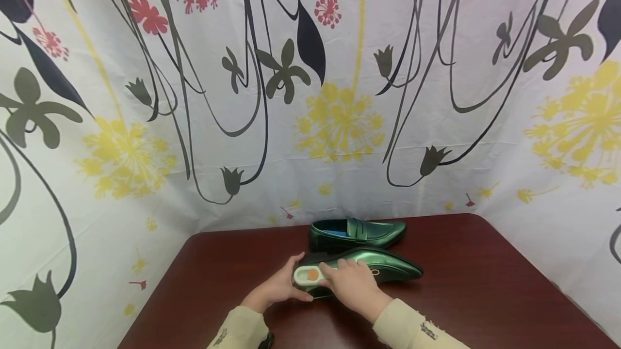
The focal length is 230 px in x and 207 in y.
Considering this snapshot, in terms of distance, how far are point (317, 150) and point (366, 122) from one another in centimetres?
15.4

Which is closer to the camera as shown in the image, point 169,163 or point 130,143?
point 130,143

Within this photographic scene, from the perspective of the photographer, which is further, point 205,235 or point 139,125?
point 205,235

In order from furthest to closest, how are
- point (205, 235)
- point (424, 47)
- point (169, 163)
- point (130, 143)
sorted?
point (205, 235) > point (169, 163) > point (130, 143) > point (424, 47)

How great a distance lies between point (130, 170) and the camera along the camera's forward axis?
0.56m

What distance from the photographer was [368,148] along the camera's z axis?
2.116 ft

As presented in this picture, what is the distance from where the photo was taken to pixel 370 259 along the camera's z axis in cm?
54.5

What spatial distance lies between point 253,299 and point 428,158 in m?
0.60

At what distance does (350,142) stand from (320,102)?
5.74 inches

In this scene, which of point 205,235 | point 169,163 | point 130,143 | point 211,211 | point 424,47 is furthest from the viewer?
point 205,235

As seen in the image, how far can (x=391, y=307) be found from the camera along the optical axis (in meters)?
0.38

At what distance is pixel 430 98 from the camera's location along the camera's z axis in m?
0.57

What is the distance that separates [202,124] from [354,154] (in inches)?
16.76

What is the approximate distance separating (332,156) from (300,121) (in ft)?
0.47

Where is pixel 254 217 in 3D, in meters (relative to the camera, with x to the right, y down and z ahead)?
(-0.175, 0.167, 0.794)

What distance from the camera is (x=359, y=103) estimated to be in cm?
56.9

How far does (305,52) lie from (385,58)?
181 millimetres

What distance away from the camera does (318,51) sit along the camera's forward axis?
517mm

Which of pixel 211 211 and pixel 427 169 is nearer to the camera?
pixel 427 169

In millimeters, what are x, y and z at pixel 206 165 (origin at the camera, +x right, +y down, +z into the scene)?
(-293, -26, 684)

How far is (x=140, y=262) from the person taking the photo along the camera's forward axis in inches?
23.36

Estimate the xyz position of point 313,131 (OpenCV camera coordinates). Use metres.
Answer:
(0.021, -0.128, 0.622)

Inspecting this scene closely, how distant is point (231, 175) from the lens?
0.68 meters
